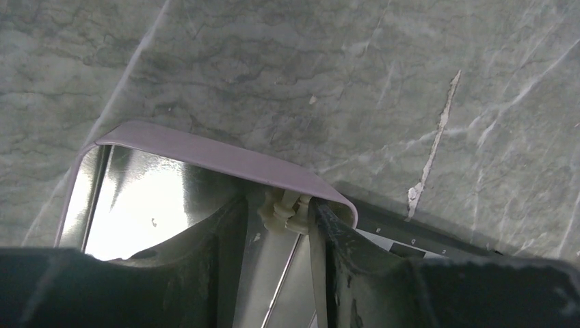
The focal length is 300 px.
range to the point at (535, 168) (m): 0.239
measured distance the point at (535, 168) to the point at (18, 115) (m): 0.340
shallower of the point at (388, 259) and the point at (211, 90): point at (388, 259)
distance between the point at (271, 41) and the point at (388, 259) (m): 0.121
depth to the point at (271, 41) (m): 0.151
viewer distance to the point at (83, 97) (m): 0.134
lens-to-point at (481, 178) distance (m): 0.224
